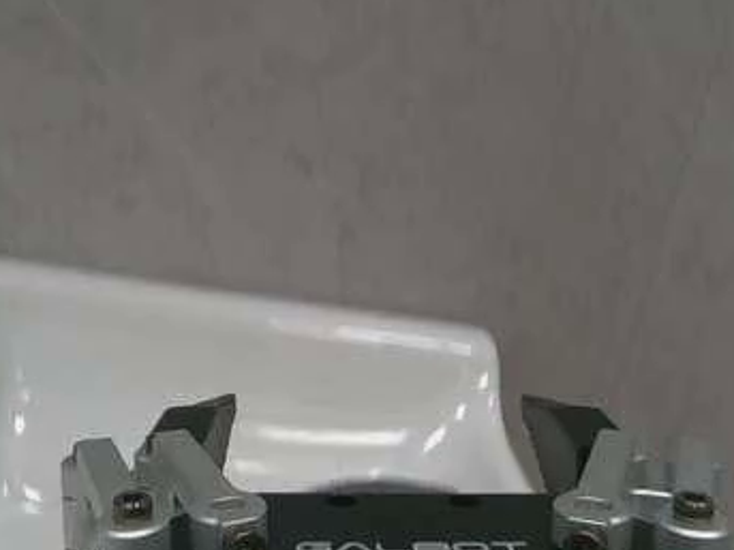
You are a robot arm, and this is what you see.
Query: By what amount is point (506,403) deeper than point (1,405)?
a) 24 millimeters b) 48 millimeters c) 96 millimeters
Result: c) 96 millimeters
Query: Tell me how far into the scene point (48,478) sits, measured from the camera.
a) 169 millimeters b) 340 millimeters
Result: b) 340 millimeters
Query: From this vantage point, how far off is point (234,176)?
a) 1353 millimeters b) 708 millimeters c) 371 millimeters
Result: c) 371 millimeters
